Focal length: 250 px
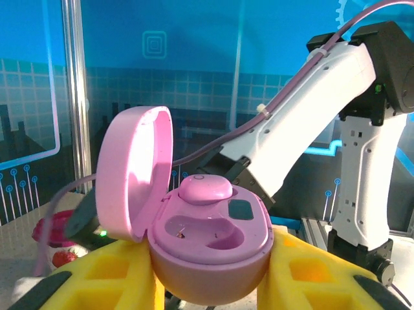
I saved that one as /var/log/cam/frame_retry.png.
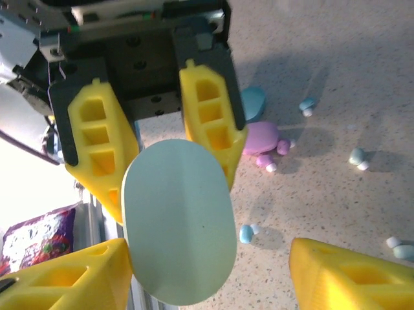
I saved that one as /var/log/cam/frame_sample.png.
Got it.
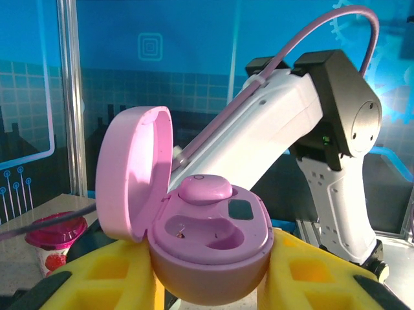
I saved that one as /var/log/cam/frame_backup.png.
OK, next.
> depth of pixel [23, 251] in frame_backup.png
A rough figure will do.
541 mm
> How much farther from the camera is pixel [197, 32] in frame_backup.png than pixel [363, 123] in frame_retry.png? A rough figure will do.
376 mm
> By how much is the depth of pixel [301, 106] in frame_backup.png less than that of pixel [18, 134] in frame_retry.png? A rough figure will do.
440 mm
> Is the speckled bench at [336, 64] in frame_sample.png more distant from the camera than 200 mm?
yes
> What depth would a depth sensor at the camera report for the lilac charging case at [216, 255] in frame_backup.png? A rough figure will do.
64 mm
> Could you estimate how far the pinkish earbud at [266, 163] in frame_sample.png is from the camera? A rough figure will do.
328 mm
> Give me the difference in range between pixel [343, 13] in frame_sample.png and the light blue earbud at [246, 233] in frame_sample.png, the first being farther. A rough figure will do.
119 mm
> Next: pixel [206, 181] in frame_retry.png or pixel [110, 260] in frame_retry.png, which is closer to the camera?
pixel [110, 260] in frame_retry.png
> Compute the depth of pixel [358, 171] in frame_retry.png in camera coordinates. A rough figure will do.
342 mm
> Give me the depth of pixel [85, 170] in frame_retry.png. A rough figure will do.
855 mm
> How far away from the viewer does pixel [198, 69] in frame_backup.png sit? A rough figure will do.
717 mm
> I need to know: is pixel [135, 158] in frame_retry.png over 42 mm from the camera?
yes
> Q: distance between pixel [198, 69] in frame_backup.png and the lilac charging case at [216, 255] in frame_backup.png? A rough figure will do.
707 mm
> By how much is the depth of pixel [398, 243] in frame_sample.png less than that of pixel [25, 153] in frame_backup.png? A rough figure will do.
425 mm
